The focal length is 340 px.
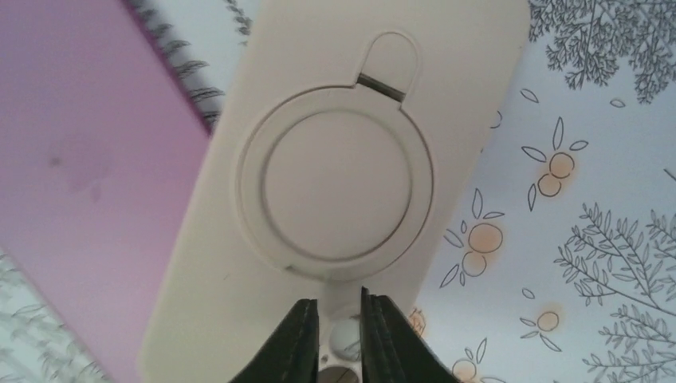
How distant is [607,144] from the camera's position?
0.121 meters

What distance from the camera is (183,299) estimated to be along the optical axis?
9.8cm

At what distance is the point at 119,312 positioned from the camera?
0.373ft

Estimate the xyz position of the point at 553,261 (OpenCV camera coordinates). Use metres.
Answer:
(0.079, 0.025, 0.126)

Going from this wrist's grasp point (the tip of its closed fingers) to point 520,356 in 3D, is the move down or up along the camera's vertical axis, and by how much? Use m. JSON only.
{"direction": "down", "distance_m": 0.028}

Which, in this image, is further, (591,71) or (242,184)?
(591,71)

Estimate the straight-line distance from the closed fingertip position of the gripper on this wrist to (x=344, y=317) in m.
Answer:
0.013

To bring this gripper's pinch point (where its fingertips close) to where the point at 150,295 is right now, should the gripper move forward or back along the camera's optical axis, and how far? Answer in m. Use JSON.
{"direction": "forward", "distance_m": 0.018}

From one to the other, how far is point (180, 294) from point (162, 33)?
0.257 ft

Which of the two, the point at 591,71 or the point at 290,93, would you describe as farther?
the point at 591,71

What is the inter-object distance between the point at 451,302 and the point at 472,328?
0.014 m

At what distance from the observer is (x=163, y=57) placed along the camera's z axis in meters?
0.102

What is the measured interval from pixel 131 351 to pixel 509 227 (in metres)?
0.139

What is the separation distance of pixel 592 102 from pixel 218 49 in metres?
0.127

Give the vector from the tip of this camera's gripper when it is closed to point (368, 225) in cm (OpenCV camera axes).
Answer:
(0.7, -2.5, 0.7)

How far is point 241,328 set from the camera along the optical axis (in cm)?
10.1

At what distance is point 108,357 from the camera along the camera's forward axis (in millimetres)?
116

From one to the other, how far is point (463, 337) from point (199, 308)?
0.094 metres

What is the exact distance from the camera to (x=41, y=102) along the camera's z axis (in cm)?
10.2

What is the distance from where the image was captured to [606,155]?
0.122 meters

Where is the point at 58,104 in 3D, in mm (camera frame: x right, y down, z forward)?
(-85, -27, 102)

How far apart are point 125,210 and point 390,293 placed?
0.290 ft

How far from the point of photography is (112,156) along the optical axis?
0.105 m

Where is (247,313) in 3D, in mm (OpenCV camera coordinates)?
(-27, 35, 101)
